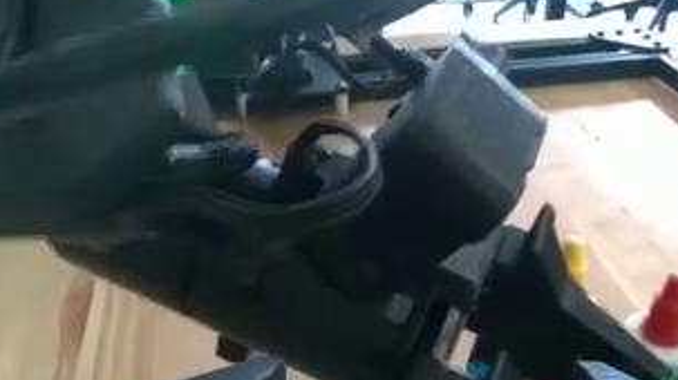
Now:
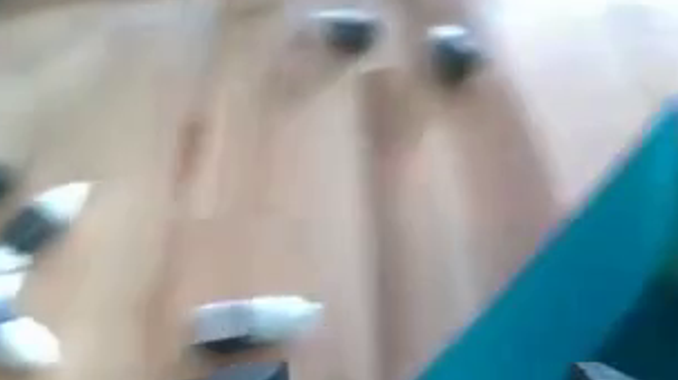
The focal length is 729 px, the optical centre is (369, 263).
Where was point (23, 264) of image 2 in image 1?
out of view
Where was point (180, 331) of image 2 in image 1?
out of view
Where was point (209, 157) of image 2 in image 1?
[89, 329]
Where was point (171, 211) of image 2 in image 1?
out of view
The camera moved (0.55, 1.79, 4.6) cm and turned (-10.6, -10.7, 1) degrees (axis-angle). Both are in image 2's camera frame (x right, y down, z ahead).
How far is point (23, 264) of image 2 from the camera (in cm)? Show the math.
Match in image 1: out of view, so can't triangulate
Depth by eye ~ 34.6 cm
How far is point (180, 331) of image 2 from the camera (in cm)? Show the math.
Match in image 1: out of view, so can't triangulate
Depth by eye ~ 30.7 cm
